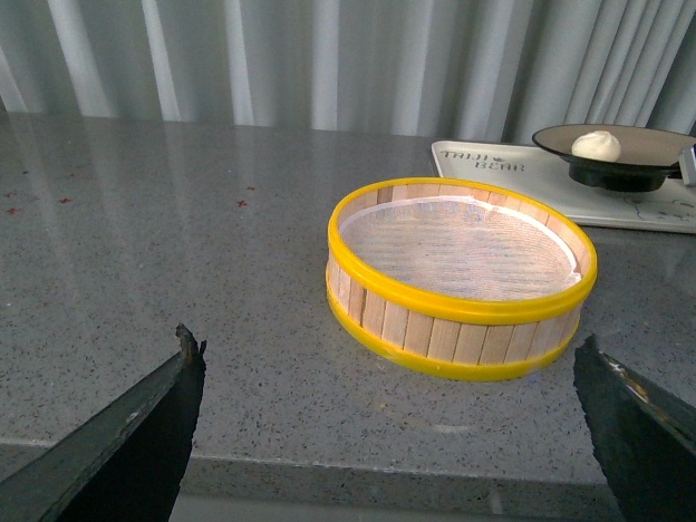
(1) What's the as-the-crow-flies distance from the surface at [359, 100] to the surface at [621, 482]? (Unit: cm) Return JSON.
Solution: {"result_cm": 80.2}
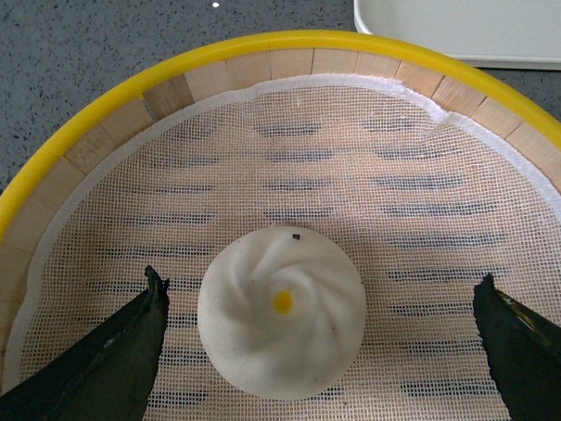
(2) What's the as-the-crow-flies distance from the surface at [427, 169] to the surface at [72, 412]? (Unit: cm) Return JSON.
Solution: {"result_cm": 14.4}
